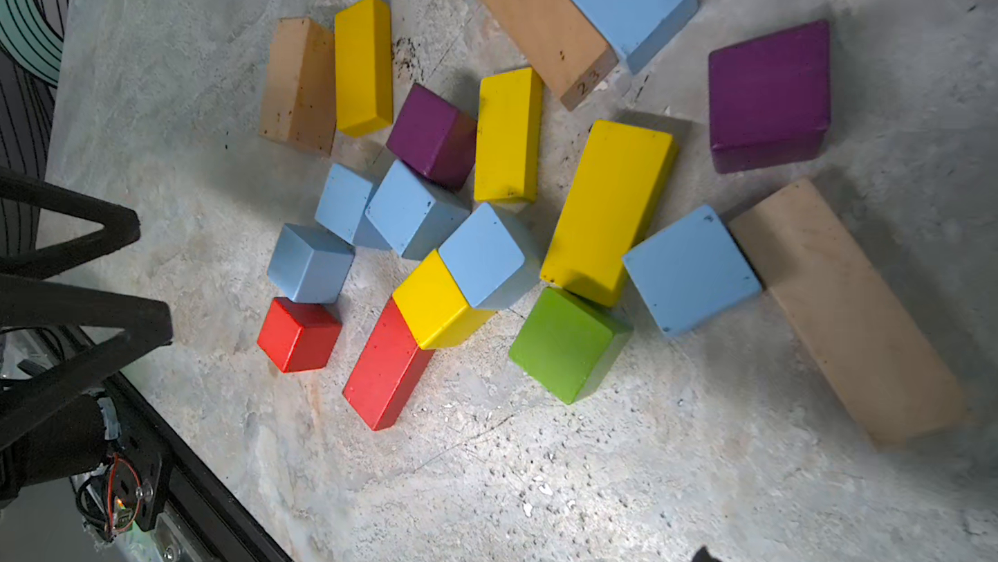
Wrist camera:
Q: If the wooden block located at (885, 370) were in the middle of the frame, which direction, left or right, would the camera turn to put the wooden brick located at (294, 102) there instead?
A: left
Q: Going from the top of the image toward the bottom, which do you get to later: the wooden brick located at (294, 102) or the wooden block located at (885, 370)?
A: the wooden block
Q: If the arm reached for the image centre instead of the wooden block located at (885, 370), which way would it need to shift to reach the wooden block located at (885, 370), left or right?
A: right
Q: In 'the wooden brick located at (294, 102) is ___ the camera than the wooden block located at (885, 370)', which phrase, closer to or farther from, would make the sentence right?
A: farther from
